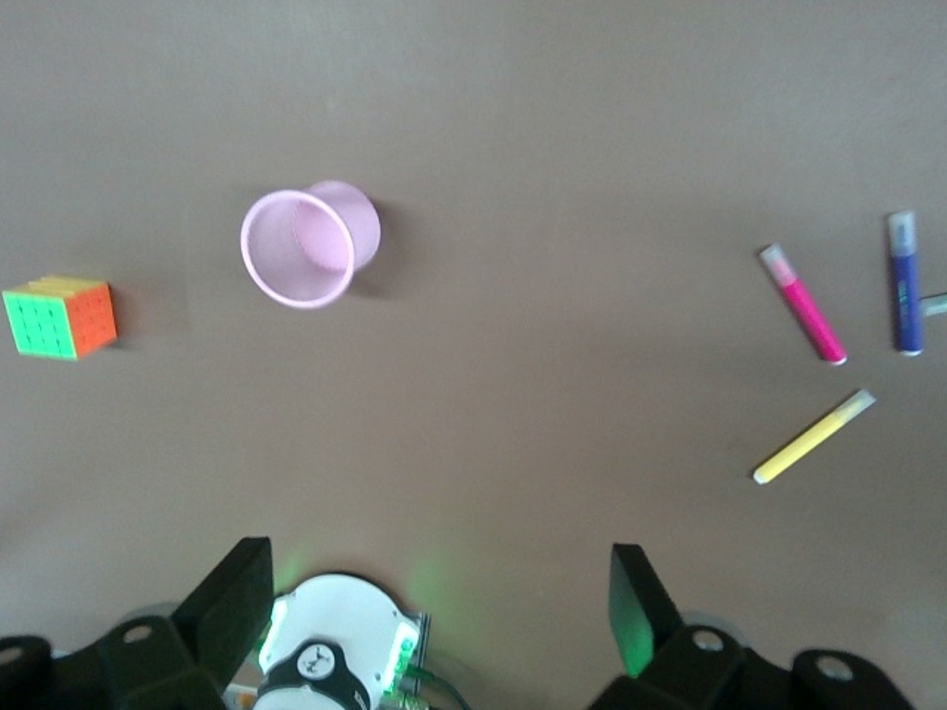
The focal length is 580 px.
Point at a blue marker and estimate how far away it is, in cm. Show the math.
Pixel: (903, 232)
Edge pixels: (900, 212), (911, 355)
Size in the image = sqrt((911 - 900)^2 + (355 - 212)^2) = 143 px
True size: about 12.8 cm
Depth = focal length * true size / size in the image = 580 * 12.8 / 143 = 51.9 cm
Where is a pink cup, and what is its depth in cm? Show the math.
Pixel: (311, 237)
Edge pixels: (245, 260), (379, 232)
Size in the image = sqrt((379 - 245)^2 + (260 - 232)^2) = 137 px
True size: about 11.5 cm
Depth = focal length * true size / size in the image = 580 * 11.5 / 137 = 48.7 cm
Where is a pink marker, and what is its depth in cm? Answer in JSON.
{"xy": [810, 317], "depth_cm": 50.6}
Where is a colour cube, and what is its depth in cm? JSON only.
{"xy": [61, 317], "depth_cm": 52.2}
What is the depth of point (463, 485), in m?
0.622
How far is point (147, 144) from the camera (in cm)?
51.0
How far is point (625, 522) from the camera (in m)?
0.622
